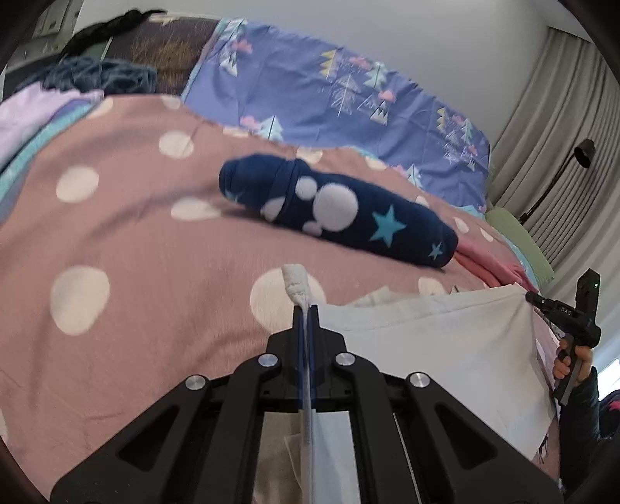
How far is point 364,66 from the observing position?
0.720 metres

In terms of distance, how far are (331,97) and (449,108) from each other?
65.7cm

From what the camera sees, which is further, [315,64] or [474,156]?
[474,156]

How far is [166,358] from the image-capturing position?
0.429 ft

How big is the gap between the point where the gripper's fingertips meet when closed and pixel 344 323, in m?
0.073

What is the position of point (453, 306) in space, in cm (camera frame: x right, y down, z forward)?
(17.5, 6.5, 24.3)

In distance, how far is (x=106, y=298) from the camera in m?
0.146

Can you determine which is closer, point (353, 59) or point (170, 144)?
point (170, 144)

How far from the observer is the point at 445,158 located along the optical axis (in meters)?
0.942

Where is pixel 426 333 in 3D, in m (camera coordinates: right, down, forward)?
(0.121, 0.083, 0.212)

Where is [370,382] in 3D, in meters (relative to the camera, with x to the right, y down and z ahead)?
(0.020, 0.043, 0.068)

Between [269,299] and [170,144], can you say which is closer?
[269,299]

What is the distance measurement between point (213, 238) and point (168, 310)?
105 mm

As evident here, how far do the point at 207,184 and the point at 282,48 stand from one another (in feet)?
2.382

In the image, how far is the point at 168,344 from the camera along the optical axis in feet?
0.456

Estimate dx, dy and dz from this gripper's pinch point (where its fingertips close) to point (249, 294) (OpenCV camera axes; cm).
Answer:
(-4.9, 0.1, 6.2)

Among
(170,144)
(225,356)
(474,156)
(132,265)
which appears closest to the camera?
(225,356)

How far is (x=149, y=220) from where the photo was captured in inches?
9.24

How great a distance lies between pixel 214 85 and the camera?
59.4 centimetres

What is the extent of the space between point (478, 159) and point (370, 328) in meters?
1.312

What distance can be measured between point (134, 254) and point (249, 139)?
0.400m

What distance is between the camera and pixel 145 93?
19.65 inches

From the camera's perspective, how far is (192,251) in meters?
0.219

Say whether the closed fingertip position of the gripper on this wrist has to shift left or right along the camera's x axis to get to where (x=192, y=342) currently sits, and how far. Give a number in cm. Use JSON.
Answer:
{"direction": "left", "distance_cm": 8.2}

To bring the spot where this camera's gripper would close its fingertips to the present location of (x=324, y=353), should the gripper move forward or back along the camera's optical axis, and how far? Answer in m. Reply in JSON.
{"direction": "back", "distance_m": 0.040}

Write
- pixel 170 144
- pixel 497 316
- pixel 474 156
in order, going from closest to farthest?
pixel 497 316 → pixel 170 144 → pixel 474 156

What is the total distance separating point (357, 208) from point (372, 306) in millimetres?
147
